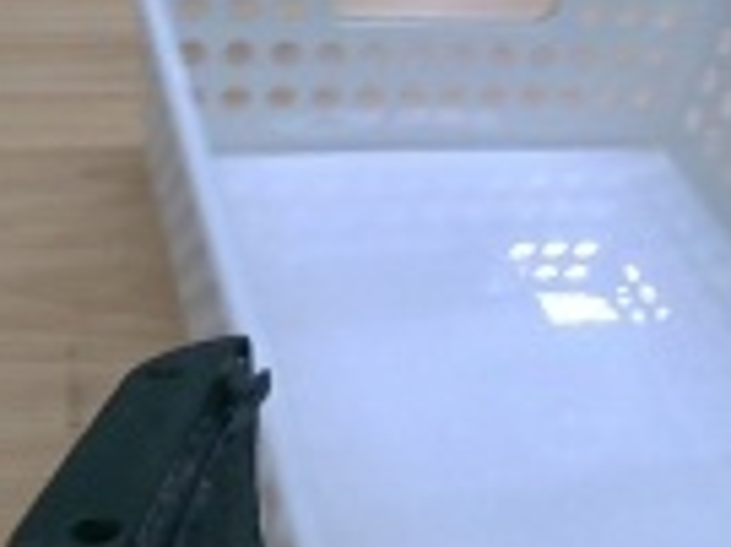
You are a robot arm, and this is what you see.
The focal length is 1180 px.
How far off is the spot at [576, 435] from whoever took this picture in cm? Answer in JSON.

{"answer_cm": 31.6}

What's the distance to the spot at [414, 452] from the camera position in cm? Answer in JSON.

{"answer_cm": 30.3}

i need the depth for the spot at [154, 73]
Give it in cm. Answer in JSON.

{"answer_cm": 29.0}

Report the depth value at the spot at [8, 230]. Give it in cm. Answer in JSON.

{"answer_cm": 34.6}

How far is the spot at [560, 457] from me, looking through this camera in cm? Answer in JSON.

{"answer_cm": 30.8}

Depth estimate for the spot at [647, 387], please. Give it in cm. Answer in JSON.

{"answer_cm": 33.5}

